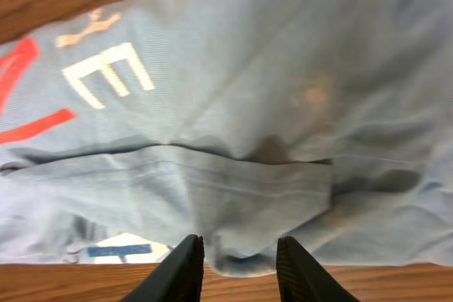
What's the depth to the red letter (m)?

around 0.118 m

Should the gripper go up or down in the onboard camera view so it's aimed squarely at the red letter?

up

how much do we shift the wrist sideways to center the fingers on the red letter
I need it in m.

left 0.096 m

